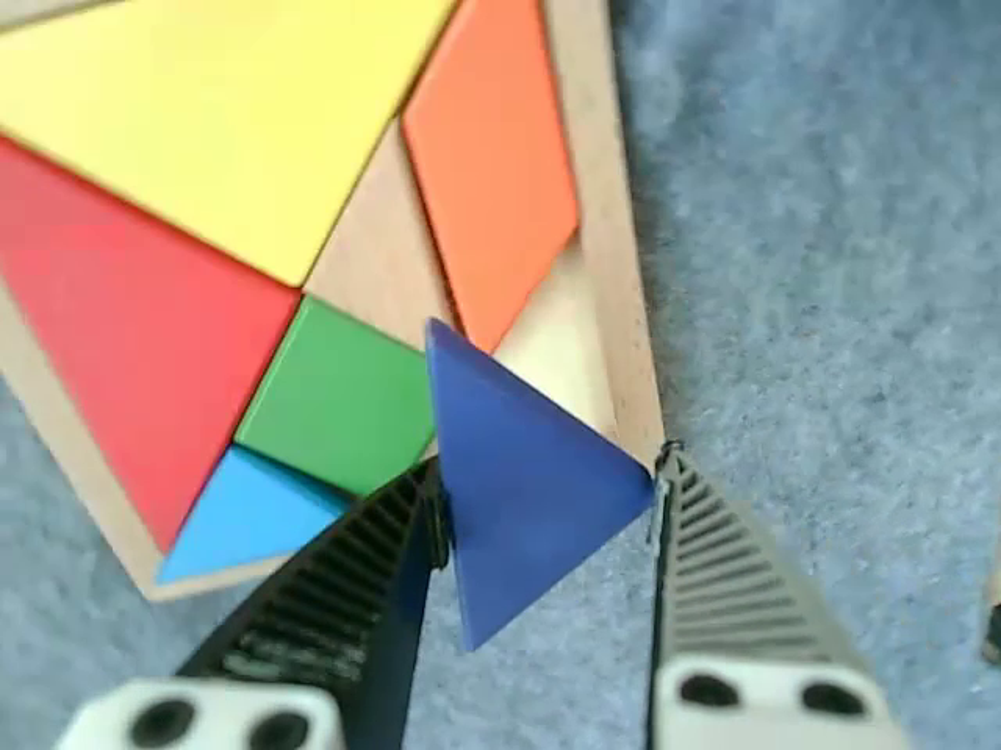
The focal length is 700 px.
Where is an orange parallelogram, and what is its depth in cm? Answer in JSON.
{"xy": [493, 174], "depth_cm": 12.0}
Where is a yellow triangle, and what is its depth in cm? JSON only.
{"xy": [236, 110], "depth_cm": 11.3}
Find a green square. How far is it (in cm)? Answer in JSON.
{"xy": [337, 399], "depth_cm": 13.7}
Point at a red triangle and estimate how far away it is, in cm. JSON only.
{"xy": [127, 346], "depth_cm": 13.1}
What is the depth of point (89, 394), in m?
0.135
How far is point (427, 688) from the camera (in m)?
0.189
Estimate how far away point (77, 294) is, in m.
0.126
